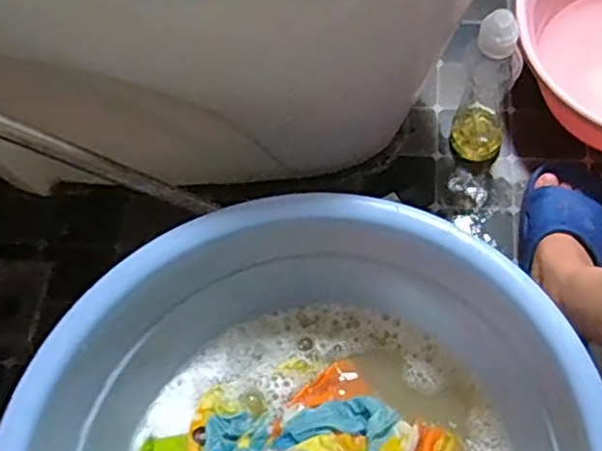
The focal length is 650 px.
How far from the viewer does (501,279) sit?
0.560m

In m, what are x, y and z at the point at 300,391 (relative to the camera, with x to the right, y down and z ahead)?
(0.002, 0.178, 0.694)

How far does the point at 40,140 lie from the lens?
21.82 inches

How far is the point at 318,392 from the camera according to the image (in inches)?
27.31

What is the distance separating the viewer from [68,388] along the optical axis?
1.922 ft

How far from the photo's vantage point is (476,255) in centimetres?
57.4

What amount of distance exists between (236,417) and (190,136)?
300 mm

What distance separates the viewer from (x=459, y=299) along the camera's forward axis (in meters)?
0.619

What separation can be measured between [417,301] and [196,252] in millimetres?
232

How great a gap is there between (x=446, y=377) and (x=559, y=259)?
0.177 metres

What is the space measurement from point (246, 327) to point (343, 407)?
0.143 m

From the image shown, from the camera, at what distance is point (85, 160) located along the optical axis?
23.01 inches

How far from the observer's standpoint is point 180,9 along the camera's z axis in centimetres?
61.1

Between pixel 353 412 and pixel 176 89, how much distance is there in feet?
1.213

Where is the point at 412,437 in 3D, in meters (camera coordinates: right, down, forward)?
(0.107, 0.200, 0.596)

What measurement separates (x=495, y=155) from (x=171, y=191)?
0.431m

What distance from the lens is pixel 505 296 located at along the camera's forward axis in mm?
559

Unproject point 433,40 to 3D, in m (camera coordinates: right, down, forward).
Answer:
(0.146, -0.198, 0.691)
